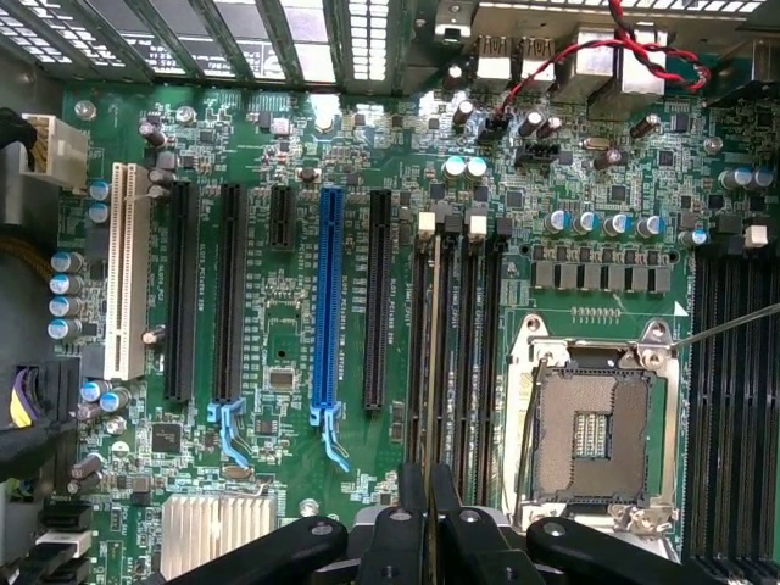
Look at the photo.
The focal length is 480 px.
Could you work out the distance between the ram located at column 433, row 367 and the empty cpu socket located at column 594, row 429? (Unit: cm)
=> The segment joining the ram located at column 433, row 367 and the empty cpu socket located at column 594, row 429 has a length of 7.7 centimetres.
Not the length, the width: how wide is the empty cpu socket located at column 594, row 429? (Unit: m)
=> The estimated width of the empty cpu socket located at column 594, row 429 is 0.048 metres.
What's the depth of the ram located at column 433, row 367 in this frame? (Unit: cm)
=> Relative to the camera, the ram located at column 433, row 367 sits at a depth of 20.1 centimetres.
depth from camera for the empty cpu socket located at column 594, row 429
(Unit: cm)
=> The camera is separated from the empty cpu socket located at column 594, row 429 by 20.9 centimetres.
